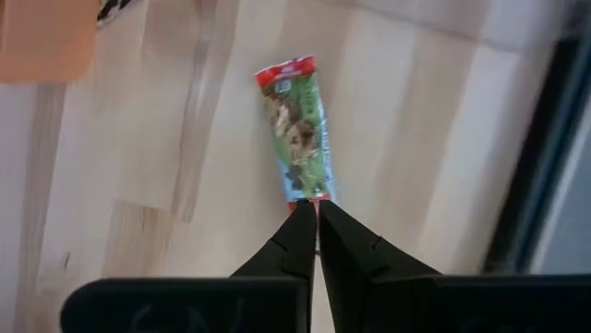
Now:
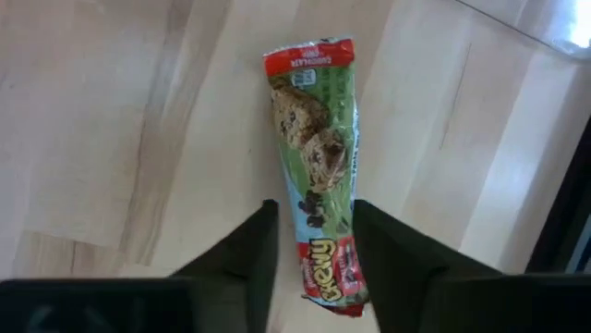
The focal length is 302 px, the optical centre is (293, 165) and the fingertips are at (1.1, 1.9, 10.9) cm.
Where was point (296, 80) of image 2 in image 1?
[278, 88]
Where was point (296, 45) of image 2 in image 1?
[277, 64]
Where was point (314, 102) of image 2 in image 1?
[290, 102]
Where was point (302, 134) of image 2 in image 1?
[285, 125]
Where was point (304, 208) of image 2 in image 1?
[289, 177]
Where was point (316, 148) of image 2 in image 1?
[294, 134]
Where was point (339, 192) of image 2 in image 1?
[313, 164]
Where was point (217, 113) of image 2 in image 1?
[229, 115]
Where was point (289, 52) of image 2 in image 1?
[272, 69]
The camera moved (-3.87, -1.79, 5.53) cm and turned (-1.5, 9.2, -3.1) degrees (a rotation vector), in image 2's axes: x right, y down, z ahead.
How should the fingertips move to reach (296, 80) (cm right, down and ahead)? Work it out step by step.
Same point in image 1: (278, 88)
Lens distortion: small
Corrected for the turn = (278, 88) rotated by (1.5, -9.2, 3.1) degrees = (233, 76)
Shift in x = 233 - 296 = -63 px
Pixels from centre = 233 - 293 = -60 px
Depth = (focal length * move right - pixels from centre * move ahead) / shift = (302 * (-3.87) - (-60) * 5.53) / (-63) = (-1168.74 - (-331.8)) / (-63) = -836.94 / (-63) = 13.3 cm
Right of the camera = (x - centre x) * depth / focal length = (296 - 293) * 13.3 / 302 = 0.1 cm
Down from the camera = (y - centre y) * depth / focal length = (80 - 165) * 13.3 / 302 = -3.7 cm
Offset = (right, down, depth) - fingertips = (0.1, -3.7, 13.3) - (1.1, 1.9, 10.9) = (-1.0, -5.6, 2.4) cm
Would the fingertips close on that exact spot? no
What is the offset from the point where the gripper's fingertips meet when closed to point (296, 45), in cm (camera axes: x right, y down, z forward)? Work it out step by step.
Same point in image 1: (277, 64)
Lens distortion: small
Corrected for the turn = (277, 64) rotated by (1.5, -9.2, 3.1) degrees = (233, 51)
Shift in x = 233 - 296 = -63 px
Pixels from centre = 233 - 293 = -60 px
Depth = (focal length * move right - pixels from centre * move ahead) / shift = (302 * (-3.87) - (-60) * 5.53) / (-63) = (-1168.74 - (-331.8)) / (-63) = -836.94 / (-63) = 13.3 cm
Right of the camera = (x - centre x) * depth / focal length = (296 - 293) * 13.3 / 302 = 0.1 cm
Down from the camera = (y - centre y) * depth / focal length = (45 - 165) * 13.3 / 302 = -5.3 cm
Offset = (right, down, depth) - fingertips = (0.1, -5.3, 13.3) - (1.1, 1.9, 10.9) = (-1.0, -7.2, 2.4) cm
Would the fingertips close on that exact spot? no
